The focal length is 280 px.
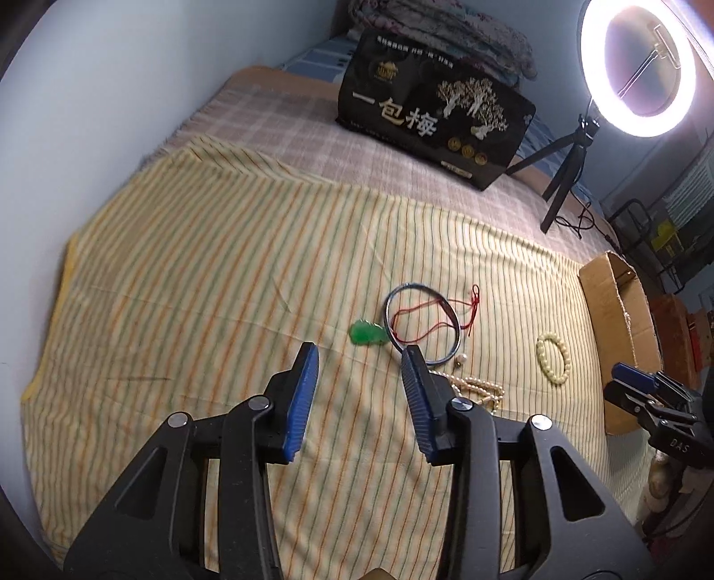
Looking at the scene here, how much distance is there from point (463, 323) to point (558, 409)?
15.2 centimetres

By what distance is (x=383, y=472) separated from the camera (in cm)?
15.3

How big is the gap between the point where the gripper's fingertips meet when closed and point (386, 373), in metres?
0.068

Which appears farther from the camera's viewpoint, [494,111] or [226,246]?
[494,111]

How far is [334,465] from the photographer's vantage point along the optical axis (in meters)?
0.148

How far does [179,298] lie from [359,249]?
14.8 cm

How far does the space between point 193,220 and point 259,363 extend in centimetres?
13.1

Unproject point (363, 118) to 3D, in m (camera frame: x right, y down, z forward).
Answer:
(0.008, -0.209, 0.308)

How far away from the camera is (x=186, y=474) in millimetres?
48

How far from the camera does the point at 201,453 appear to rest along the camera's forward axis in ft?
0.206

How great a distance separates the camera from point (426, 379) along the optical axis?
8.9cm

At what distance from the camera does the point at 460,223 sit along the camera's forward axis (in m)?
0.285

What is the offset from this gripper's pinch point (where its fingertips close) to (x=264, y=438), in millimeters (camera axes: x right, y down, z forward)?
(-27, 11, -63)

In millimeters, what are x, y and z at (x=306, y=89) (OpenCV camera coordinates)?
(-81, -305, 356)

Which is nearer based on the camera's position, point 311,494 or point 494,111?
point 311,494

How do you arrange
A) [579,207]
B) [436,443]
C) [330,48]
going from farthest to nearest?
[330,48] → [579,207] → [436,443]

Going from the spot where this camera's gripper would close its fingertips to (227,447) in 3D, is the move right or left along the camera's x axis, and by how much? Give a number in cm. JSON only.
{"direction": "left", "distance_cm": 3.4}

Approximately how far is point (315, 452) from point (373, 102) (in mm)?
359

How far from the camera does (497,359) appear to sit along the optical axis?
0.714 feet

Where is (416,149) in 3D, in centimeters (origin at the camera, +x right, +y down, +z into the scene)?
(7.6, -17.1, 32.0)

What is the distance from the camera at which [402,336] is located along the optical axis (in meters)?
0.204

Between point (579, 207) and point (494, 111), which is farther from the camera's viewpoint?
point (579, 207)

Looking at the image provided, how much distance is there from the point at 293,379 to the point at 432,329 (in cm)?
14.2

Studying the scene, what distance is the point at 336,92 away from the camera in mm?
371

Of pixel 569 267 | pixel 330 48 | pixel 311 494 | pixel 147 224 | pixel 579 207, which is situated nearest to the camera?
pixel 311 494

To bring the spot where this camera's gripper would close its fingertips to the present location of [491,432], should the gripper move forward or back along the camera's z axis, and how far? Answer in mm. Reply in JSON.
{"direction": "back", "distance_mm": 72}

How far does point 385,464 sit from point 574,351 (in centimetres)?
26.4
